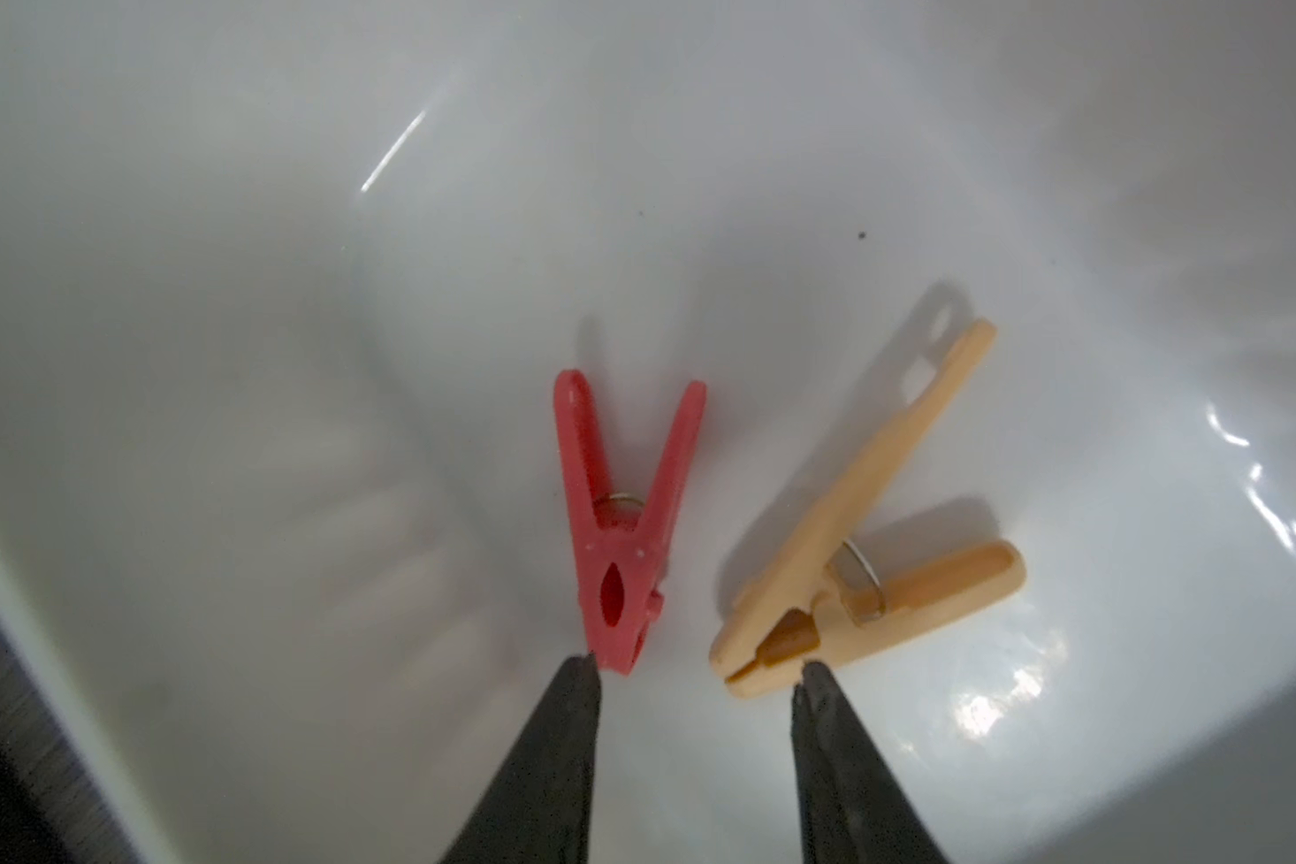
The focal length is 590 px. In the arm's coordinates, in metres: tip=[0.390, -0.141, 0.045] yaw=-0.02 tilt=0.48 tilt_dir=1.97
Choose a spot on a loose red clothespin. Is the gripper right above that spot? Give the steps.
Loose red clothespin: at (623, 530)
Where the gripper would land: (738, 629)
Offset right in the picture ≈ -0.023 m
Offset up in the picture ≈ 0.016 m
Picture right, in the arm's axes = (cos(yaw), sin(yaw)) = (cos(-0.02), sin(-0.02)) = (1.000, -0.020)
Picture up, in the arm's axes = (-sin(yaw), cos(yaw)) = (0.020, 1.000)
Move = offset right · picture right + offset up · picture up = -0.023 · (1.000, -0.020) + 0.016 · (0.020, 1.000) = (-0.023, 0.016) m
New position = tip + move = (0.390, -0.141) + (-0.023, 0.016) = (0.367, -0.125) m
Length of the move = √((-0.023)² + 0.016²) = 0.028 m
Lined up (within 0.02 m)? 0.028 ≥ 0.02, so no
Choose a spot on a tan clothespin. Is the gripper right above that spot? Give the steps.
Tan clothespin: at (823, 536)
Where the gripper would land: (738, 629)
Offset right in the picture ≈ 0.016 m
Offset up in the picture ≈ 0.016 m
Picture right, in the arm's axes = (cos(yaw), sin(yaw)) = (cos(-0.02), sin(-0.02)) = (1.000, -0.020)
Picture up, in the arm's axes = (-sin(yaw), cos(yaw)) = (0.020, 1.000)
Move = offset right · picture right + offset up · picture up = 0.016 · (1.000, -0.020) + 0.016 · (0.020, 1.000) = (0.016, 0.016) m
New position = tip + move = (0.390, -0.141) + (0.016, 0.016) = (0.406, -0.125) m
Length of the move = √(0.016² + 0.016²) = 0.023 m
Lined up (within 0.02 m)? 0.023 ≥ 0.02, so no
